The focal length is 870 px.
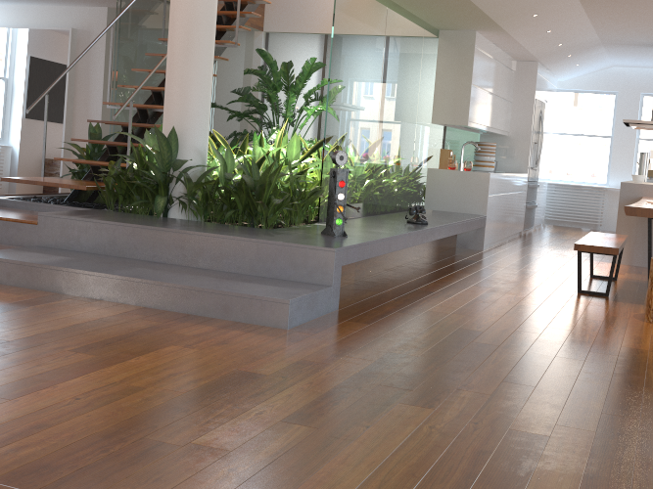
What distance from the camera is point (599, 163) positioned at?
13.5 m

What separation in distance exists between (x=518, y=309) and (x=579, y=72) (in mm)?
8305

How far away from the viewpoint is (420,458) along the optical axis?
2.72 metres

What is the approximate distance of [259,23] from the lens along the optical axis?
33.7ft

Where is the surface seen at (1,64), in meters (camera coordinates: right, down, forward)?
(-3.87, -2.16, 10.42)

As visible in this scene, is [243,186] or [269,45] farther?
[269,45]

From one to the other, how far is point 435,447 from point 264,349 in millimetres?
1337

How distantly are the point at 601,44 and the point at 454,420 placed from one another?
350 inches

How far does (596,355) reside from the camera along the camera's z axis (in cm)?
439

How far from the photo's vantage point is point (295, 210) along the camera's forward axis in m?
5.95

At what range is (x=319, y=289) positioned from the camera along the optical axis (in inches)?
190

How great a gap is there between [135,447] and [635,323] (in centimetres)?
373

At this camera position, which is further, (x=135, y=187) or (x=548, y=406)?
(x=135, y=187)

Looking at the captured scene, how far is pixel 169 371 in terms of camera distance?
138 inches

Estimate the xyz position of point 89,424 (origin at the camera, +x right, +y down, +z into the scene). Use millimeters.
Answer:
(-756, 576, 2817)

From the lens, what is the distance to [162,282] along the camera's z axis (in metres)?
4.72

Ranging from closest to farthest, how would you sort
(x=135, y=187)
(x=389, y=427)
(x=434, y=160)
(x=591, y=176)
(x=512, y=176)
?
(x=389, y=427) < (x=135, y=187) < (x=434, y=160) < (x=512, y=176) < (x=591, y=176)

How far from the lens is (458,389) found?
3.55 m

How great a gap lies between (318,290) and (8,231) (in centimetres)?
234

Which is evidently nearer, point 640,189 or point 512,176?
point 640,189

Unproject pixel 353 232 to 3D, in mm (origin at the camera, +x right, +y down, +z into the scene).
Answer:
(192, -86, 6035)

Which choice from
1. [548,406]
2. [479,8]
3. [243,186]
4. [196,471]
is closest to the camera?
[196,471]

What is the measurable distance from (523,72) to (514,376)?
8027mm
